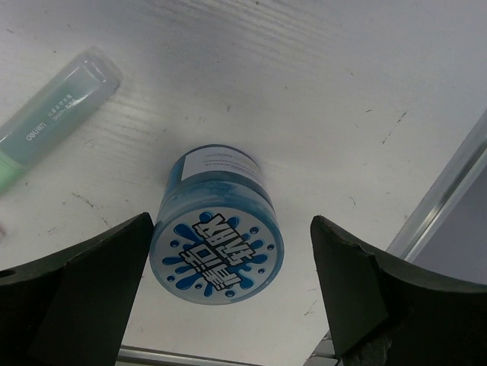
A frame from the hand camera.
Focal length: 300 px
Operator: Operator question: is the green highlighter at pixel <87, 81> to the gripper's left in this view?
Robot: yes
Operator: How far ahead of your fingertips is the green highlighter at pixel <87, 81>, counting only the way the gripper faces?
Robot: 5.7cm
